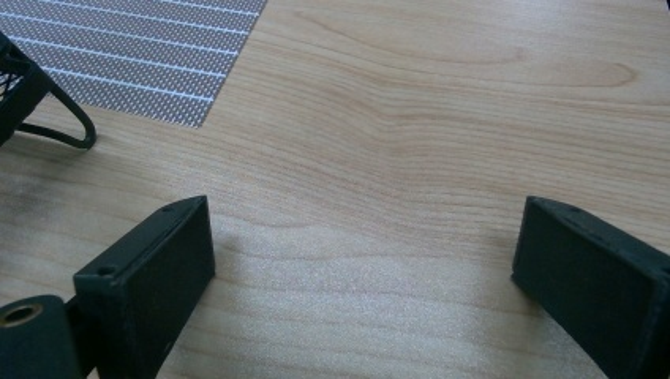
Less than 3 in from the camera: is that where the bench at x=443, y=119 is?
Answer:
Nope.
Camera-to-point x=476, y=352 range?
Answer:
3.5 in.
Quick one: depth of point x=199, y=46?
Answer:
5.6 in.
How far would I have to move to get from point x=462, y=179 to point x=316, y=302 in a straight line?
Answer:
2.4 in.
How far back is point x=259, y=51 relative to point x=316, y=302, as seen by the camera?
Answer:
1.8 in.
Guess how far point x=462, y=179 is from the lens.
Answer:
4.5 in.
